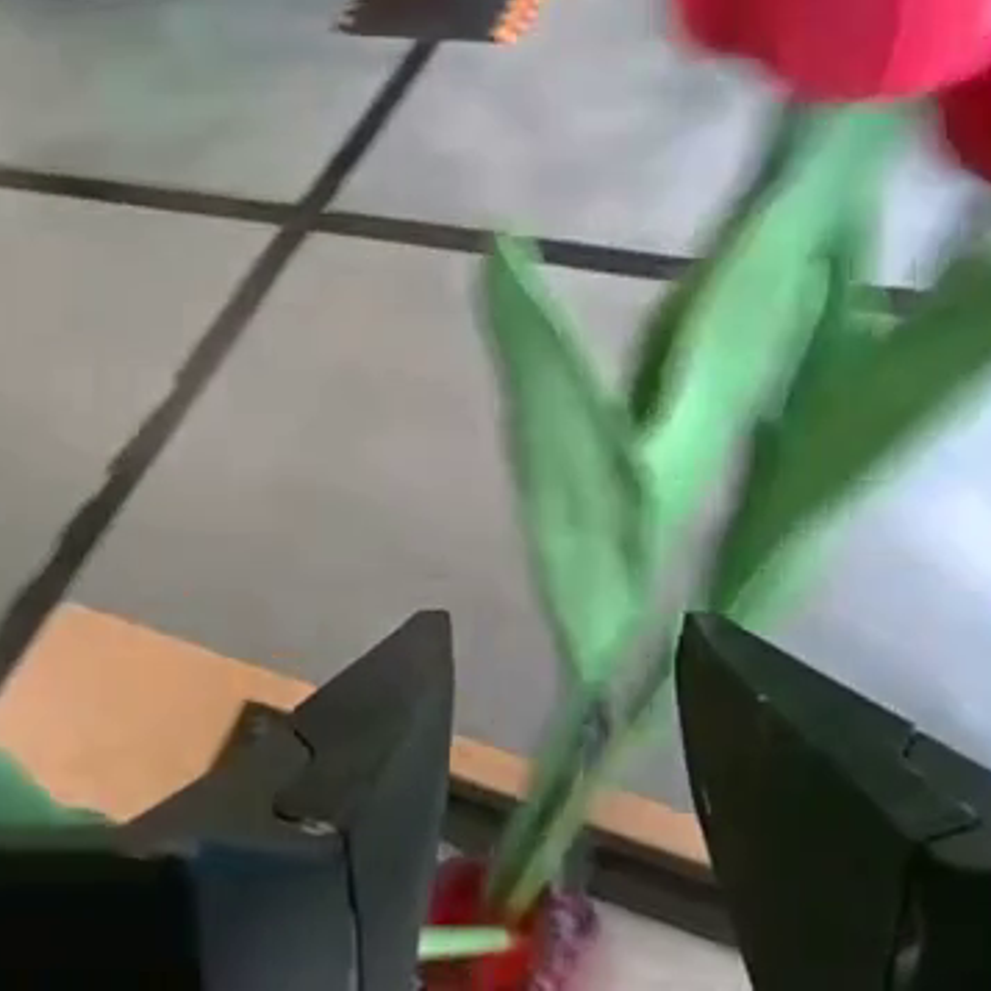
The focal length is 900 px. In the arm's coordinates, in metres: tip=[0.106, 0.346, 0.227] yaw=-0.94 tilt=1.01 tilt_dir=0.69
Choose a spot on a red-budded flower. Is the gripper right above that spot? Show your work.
Red-budded flower: pixel (859, 45)
Going straight down, the gripper lands at: (558, 943)
Gap right in the picture: about 0.035 m
Gap up in the picture: about 0.038 m
Picture right, in the arm's axes = (cos(yaw), sin(yaw)) = (cos(-0.94), sin(-0.94)) = (0.590, -0.808)
Picture up, in the arm's axes = (-sin(yaw), cos(yaw)) = (0.808, 0.590)
Move = gap right * picture right + gap up * picture up = 0.035 * (0.590, -0.808) + 0.038 * (0.808, 0.590) = (0.051, -0.006) m
New position = tip + move = (0.106, 0.346) + (0.051, -0.006) = (0.157, 0.340) m
Distance to move = sqrt(0.051^2 + (-0.006)^2) = 0.051 m
Lined up (within 0.02 m)? 0.051 >= 0.02, so no
